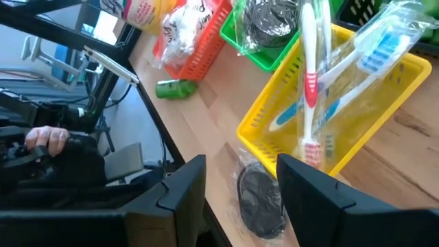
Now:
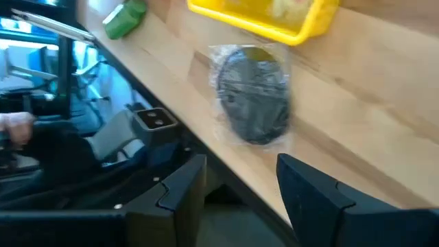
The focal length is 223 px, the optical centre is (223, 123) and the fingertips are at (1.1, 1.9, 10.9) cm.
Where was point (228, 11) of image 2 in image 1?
[262, 143]
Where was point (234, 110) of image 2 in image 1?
[246, 203]
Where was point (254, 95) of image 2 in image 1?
[264, 201]
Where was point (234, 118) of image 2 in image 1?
[244, 210]
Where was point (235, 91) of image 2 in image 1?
[251, 191]
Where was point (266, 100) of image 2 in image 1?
[272, 209]
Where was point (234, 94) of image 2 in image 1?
[250, 193]
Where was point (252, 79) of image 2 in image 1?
[265, 189]
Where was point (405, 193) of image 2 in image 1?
out of view
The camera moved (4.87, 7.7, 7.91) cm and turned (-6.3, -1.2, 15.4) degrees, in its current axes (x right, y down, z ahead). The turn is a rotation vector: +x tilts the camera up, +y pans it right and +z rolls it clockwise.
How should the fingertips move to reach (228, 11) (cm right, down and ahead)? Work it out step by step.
Match in image 1: (262, 143)
Lens distortion: small
With the camera's turn undone = (262, 143) rotated by (6.3, 1.2, -15.4) degrees = (267, 107)
Shift in y = 107 - 11 = 96 px
Pixels from centre = 107 - 123 = -16 px
Depth = (focal length * move down - pixels from centre * move ahead) / shift = (223 * 7.7 - (-16) * 7.91) / 96 = (1717.1 - (-126.56)) / 96 = 1843.66 / 96 = 19.2 cm
Right of the camera = (x - centre x) * depth / focal length = (228 - 223) * 19.2 / 223 = 0.4 cm
Down from the camera = (y - centre y) * depth / focal length = (11 - 123) * 19.2 / 223 = -9.6 cm
Offset = (right, down, depth) - fingertips = (0.4, -9.6, 19.2) - (1.1, 1.9, 10.9) = (-0.7, -11.5, 8.3) cm
Between the fingers? no
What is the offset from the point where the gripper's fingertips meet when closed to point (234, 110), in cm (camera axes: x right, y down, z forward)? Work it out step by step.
Match in image 1: (246, 203)
Lens distortion: small
With the camera's turn undone = (246, 203) rotated by (6.3, 1.2, -15.4) degrees = (267, 168)
Shift in y = 168 - 110 = 58 px
Pixels from centre = 168 - 123 = 45 px
Depth = (focal length * move down - pixels from centre * move ahead) / shift = (223 * 7.7 - 45 * 7.91) / 58 = (1717.1 - 355.95) / 58 = 1361.15 / 58 = 23.5 cm
Right of the camera = (x - centre x) * depth / focal length = (234 - 223) * 23.5 / 223 = 1.2 cm
Down from the camera = (y - centre y) * depth / focal length = (110 - 123) * 23.5 / 223 = -1.4 cm
Offset = (right, down, depth) - fingertips = (1.2, -1.4, 23.5) - (1.1, 1.9, 10.9) = (0.1, -3.3, 12.6) cm
Between the fingers? no
